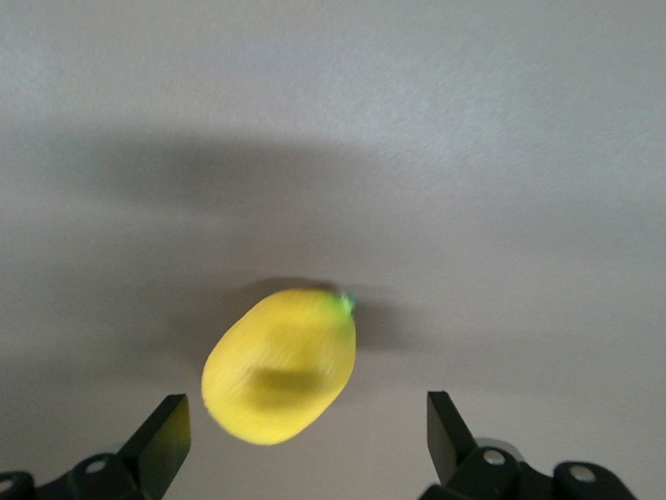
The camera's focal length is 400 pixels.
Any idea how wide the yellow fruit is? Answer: 56mm
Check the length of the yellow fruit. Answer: 83mm
